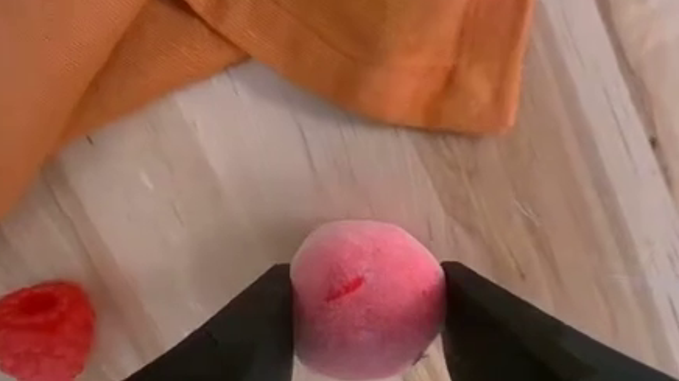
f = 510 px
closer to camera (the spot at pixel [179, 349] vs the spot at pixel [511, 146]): the spot at pixel [179, 349]
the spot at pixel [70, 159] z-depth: 5 in
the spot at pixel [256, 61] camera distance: 4 in
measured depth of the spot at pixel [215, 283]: 5 in
